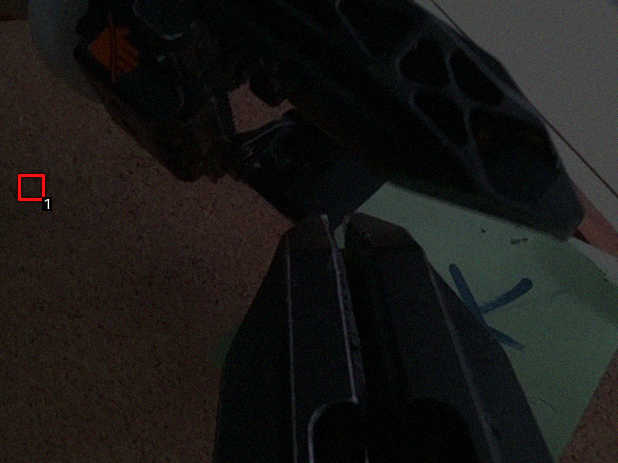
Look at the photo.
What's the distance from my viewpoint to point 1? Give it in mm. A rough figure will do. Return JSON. {"answer_mm": 203}
